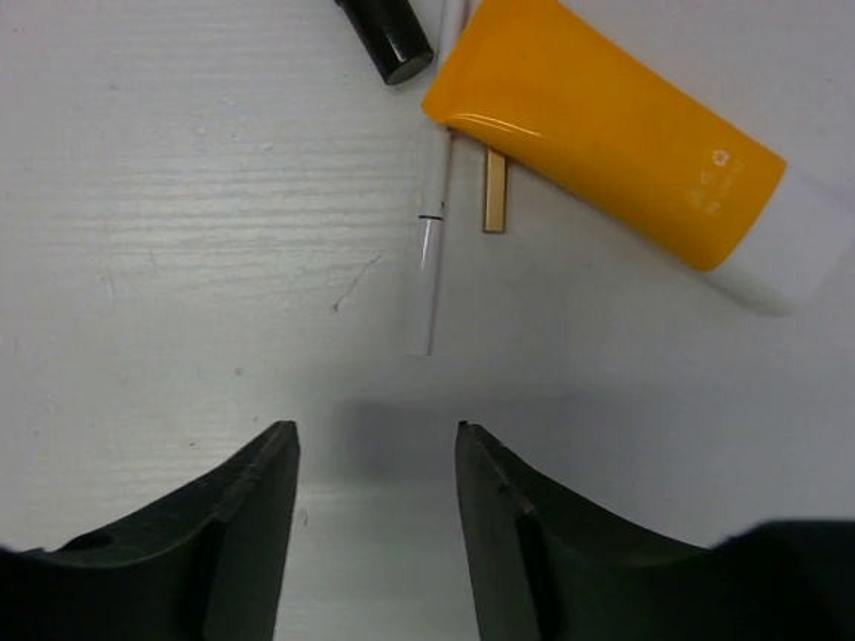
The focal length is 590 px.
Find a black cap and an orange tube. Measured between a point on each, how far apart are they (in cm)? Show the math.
Black cap: at (382, 37), depth ~ 15.1 cm
Orange tube: at (601, 143), depth ~ 14.7 cm
Offset in the image plane ~ 6.3 cm
Depth offset = 15.1 - 14.7 = 0.4 cm
Total distance = sqrt(offset in the image plane**2 + depth offset**2) = sqrt(6.3**2 + 0.4**2) = 6.3 cm
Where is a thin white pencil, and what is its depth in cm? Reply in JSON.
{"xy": [426, 223], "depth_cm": 16.7}
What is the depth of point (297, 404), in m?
0.18
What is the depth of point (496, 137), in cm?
15.2
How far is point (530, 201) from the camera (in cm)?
16.6
